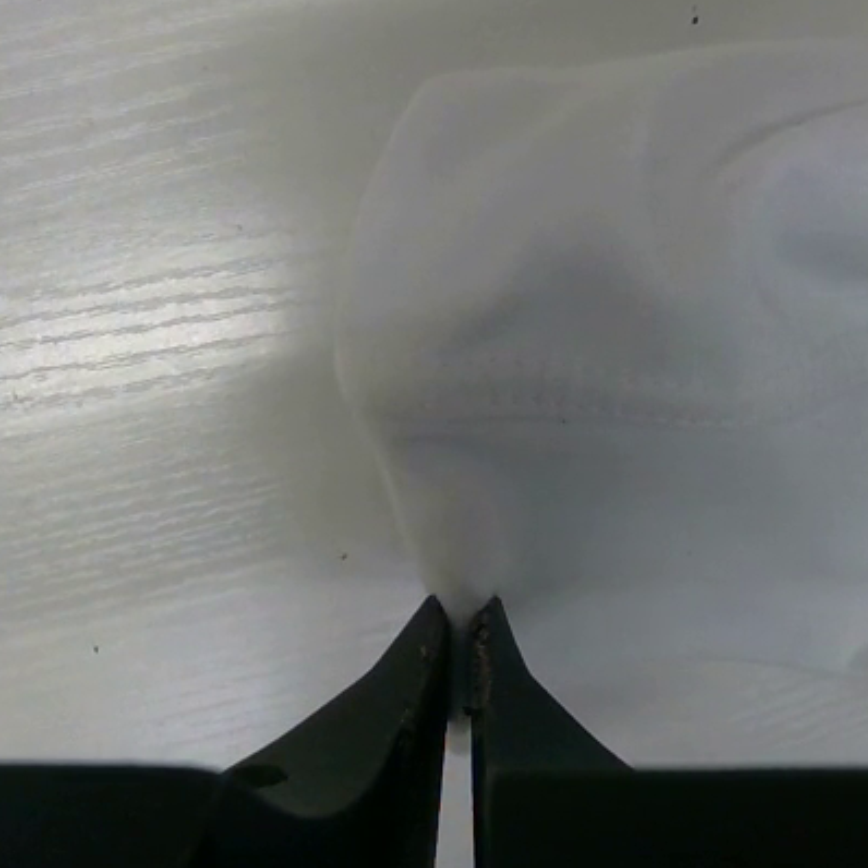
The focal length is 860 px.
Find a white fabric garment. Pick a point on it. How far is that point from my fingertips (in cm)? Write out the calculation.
Where the fingertips would meet: pixel (460, 610), depth ≈ 14.9 cm
White fabric garment: pixel (792, 343), depth ≈ 16.6 cm
Ahead = object depth - fingertip depth = 16.6 - 14.9 = 1.7 cm
Right of the fingertips ≈ 6.4 cm
Down from the fingertips ≈ -5.0 cm
Distance = sqrt(ahead^2 + right^2 + down^2) = sqrt(1.7^2 + 6.4^2 + (-5.0)^2) = 8.3 cm
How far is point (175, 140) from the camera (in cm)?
15.2
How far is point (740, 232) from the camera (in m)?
0.156
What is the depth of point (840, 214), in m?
0.156
